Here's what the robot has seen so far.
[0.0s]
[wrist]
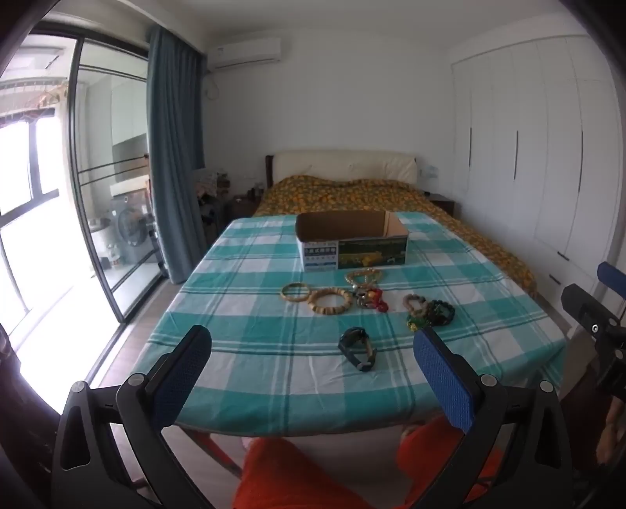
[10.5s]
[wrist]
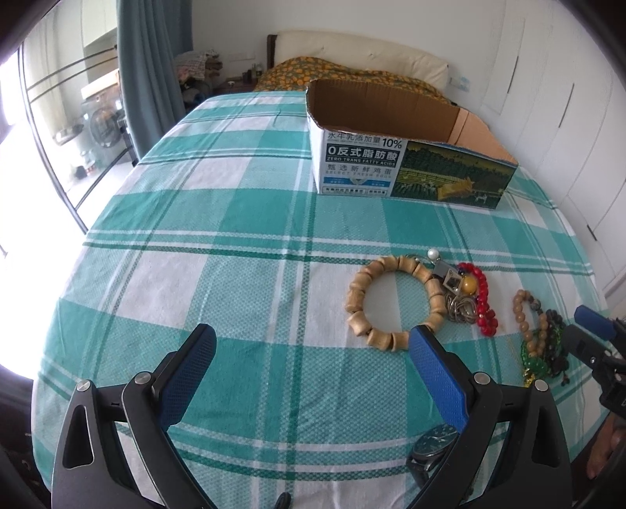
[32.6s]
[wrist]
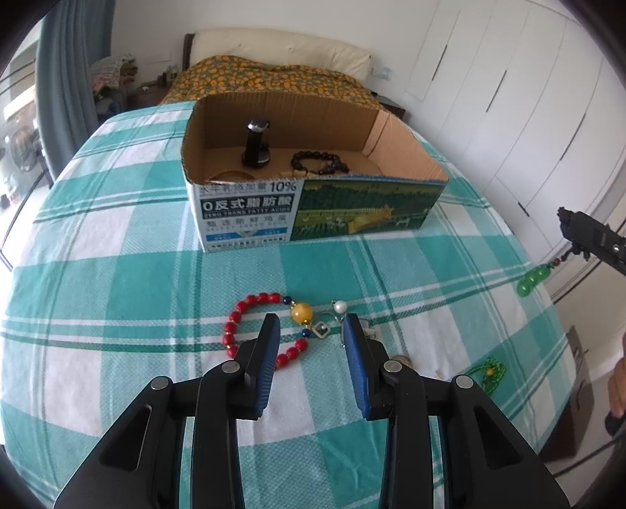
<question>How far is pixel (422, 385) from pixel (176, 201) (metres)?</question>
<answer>0.289 m</answer>
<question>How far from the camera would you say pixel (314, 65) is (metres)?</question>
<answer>1.659 m</answer>
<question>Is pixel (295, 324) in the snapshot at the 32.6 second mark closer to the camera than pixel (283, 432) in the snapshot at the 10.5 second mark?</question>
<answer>No</answer>
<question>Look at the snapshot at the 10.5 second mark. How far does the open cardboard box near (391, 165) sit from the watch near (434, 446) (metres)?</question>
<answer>0.260 m</answer>
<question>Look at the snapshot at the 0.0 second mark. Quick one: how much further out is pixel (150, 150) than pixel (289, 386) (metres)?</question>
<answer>1.140 m</answer>
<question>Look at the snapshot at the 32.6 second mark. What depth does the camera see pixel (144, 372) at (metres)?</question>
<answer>0.137 m</answer>
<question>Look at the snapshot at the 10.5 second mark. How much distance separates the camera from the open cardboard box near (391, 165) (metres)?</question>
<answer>0.235 m</answer>
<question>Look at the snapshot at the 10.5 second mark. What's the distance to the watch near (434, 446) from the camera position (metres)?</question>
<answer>0.111 m</answer>
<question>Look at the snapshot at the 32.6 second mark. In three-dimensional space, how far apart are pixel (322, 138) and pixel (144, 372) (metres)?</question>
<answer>0.392 m</answer>
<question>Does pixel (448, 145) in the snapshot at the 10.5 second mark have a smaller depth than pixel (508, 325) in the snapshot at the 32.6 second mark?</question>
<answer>Yes</answer>
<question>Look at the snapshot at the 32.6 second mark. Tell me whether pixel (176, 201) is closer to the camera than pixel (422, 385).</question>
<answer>No</answer>
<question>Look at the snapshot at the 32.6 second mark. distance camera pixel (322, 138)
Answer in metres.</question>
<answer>0.363 m</answer>
